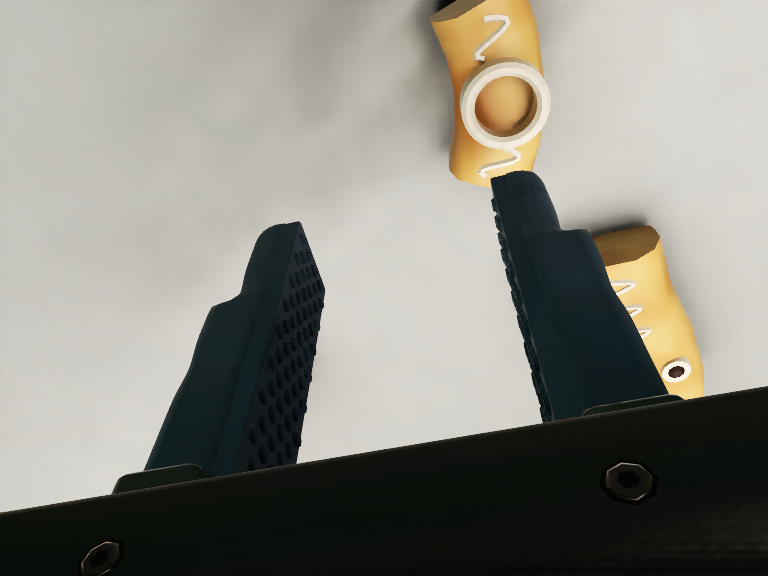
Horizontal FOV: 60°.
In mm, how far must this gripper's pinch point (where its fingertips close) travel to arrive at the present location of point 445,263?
69

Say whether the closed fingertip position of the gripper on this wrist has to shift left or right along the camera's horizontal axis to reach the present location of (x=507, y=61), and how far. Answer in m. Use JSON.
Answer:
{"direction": "right", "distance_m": 0.025}

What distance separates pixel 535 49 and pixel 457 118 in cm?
2.6

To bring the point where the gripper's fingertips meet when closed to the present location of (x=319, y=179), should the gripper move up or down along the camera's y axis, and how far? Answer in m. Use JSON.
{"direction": "up", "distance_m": 0.021}

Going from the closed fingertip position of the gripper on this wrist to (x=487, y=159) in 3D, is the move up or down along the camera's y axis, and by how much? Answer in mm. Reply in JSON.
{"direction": "up", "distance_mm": 23}

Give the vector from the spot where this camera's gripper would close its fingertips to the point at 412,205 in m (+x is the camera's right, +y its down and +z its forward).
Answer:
(0.005, -0.014, 0.056)

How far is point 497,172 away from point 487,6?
0.042m

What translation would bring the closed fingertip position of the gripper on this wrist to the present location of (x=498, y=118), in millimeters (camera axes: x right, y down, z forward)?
(25, -32, 19)

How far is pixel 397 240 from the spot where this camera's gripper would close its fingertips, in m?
0.063

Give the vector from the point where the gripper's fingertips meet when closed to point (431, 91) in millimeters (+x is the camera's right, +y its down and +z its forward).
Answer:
(9, -44, 36)

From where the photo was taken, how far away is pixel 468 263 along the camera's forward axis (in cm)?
21.9

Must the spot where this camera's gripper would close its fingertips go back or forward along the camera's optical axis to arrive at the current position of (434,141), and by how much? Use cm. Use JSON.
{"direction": "forward", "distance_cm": 4.4}

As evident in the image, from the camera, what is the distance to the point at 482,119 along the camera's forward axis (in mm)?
171

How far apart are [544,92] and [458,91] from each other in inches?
0.90

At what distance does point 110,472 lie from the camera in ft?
0.920

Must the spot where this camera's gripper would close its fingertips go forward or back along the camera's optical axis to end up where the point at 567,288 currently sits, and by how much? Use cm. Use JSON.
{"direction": "back", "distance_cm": 4.9}

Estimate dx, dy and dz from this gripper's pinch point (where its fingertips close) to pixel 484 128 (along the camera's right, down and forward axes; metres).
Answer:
(0.021, -0.029, 0.018)

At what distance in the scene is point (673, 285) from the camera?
8.74 inches

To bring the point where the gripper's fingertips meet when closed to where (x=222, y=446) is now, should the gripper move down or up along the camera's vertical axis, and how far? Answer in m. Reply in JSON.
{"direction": "down", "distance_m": 0.034}

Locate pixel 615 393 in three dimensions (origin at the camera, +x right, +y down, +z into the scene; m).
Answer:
(0.029, 0.013, 0.082)
